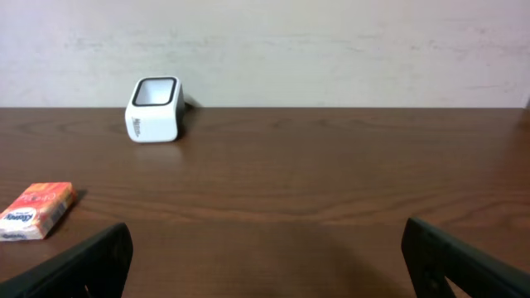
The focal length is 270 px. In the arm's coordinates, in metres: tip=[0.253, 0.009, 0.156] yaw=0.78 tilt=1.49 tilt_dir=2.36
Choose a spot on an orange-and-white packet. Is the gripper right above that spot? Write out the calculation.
Orange-and-white packet: at (30, 218)
Spot straight below the gripper: below the image
Offset right in the image ≈ -0.261 m
Offset up in the image ≈ 0.148 m
Image right, in the arm's axes = (cos(yaw), sin(yaw)) = (cos(0.78), sin(0.78)) = (0.711, 0.703)
Image up, in the arm's axes = (-sin(yaw), cos(yaw)) = (-0.703, 0.711)
Move = offset right * image right + offset up * image up = -0.261 * (0.711, 0.703) + 0.148 * (-0.703, 0.711) = (-0.290, -0.078) m
New position = tip + move = (0.253, 0.009) + (-0.290, -0.078) = (-0.037, -0.069) m
Distance to move = sqrt((-0.290)^2 + (-0.078)^2) = 0.300 m
Lined up (within 0.02 m)? 0.300 >= 0.02, so no
